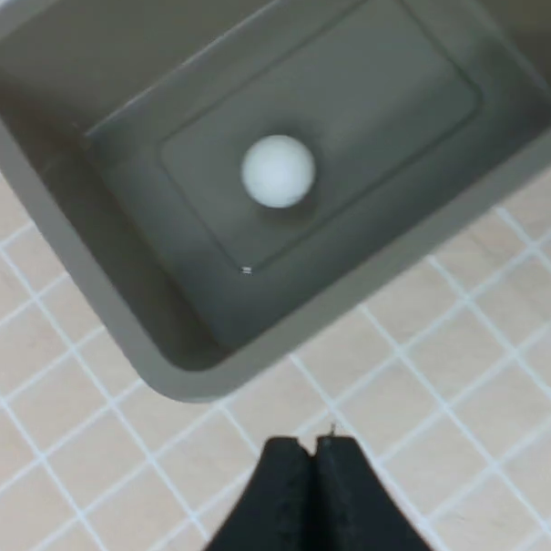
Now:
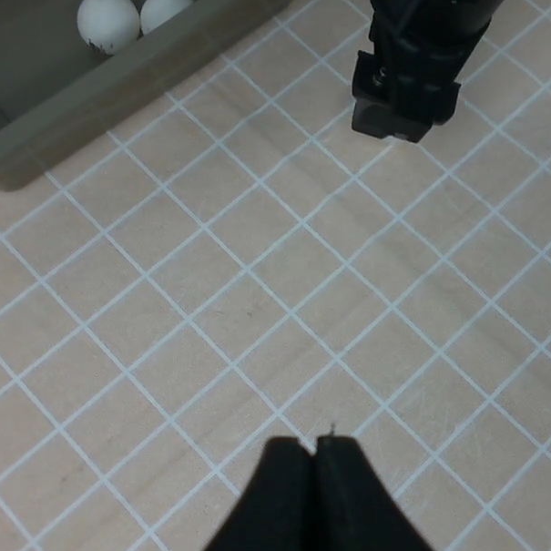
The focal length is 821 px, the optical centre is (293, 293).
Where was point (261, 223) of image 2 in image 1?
[514, 408]
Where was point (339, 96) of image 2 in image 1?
out of view
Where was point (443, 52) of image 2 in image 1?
moved
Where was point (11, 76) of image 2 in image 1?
[230, 203]
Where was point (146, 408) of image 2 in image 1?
out of view
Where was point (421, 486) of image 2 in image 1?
out of view
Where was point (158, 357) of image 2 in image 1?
out of view
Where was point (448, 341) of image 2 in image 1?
out of view
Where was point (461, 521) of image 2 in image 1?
out of view
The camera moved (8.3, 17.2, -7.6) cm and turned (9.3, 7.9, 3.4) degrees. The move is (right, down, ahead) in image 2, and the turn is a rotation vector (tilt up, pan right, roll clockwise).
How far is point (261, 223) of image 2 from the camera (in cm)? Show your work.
Match in image 1: (514, 408)
Lens distortion: small
Without the rotation = (514, 408) rotated by (-9.3, -7.9, -3.4) degrees = (412, 533)
Disparity in y = 533 − 223 = 310 px
Pixels from centre = 533 − 293 = 240 px
Depth = (focal length × move down − pixels from centre × move ahead) ÷ disparity = (821 × 17.2 − 240 × (-7.6)) ÷ 310 = (14121.2 − (-1824)) ÷ 310 = 15945.2 ÷ 310 = 51.4 cm
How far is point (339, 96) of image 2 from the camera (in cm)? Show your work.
Match in image 1: out of view, so can't triangulate
Depth ≈ 55.2 cm
